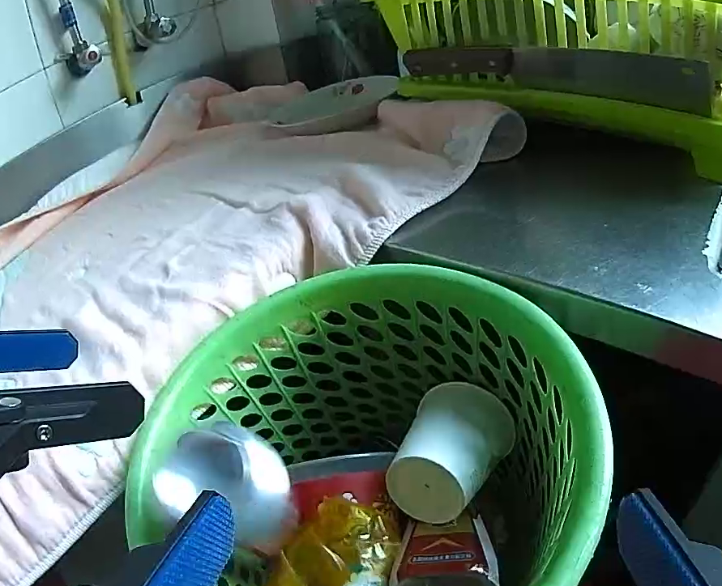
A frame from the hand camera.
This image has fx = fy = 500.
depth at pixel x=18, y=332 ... 189mm
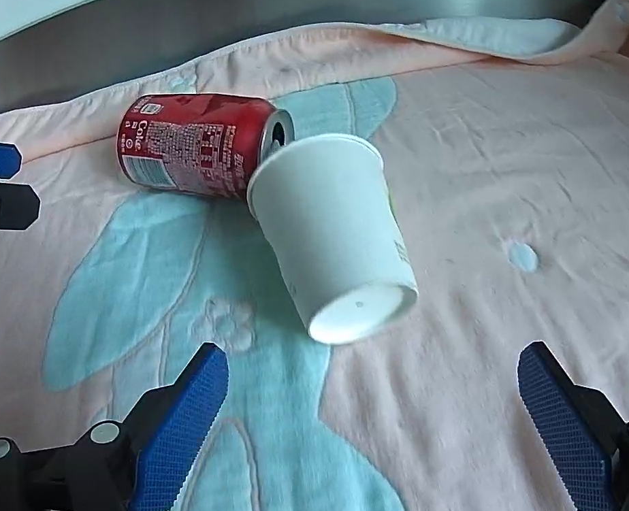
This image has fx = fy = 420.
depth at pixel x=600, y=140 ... 280mm
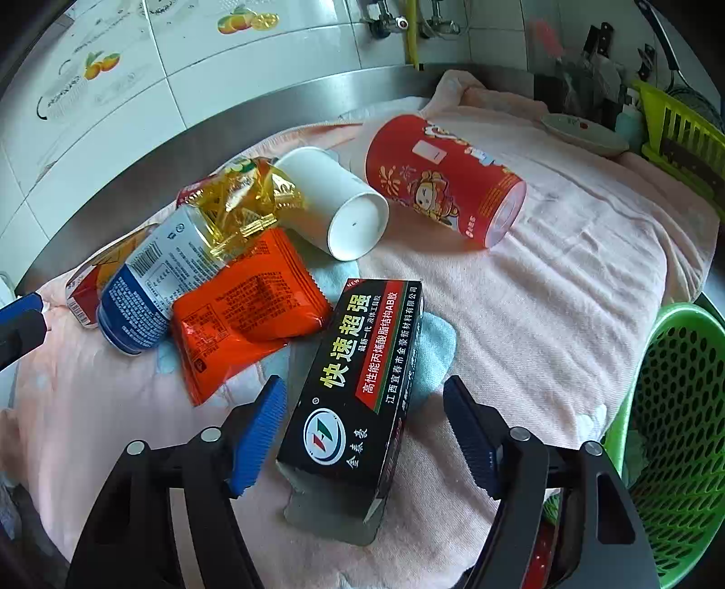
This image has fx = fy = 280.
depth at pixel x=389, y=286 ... 149mm
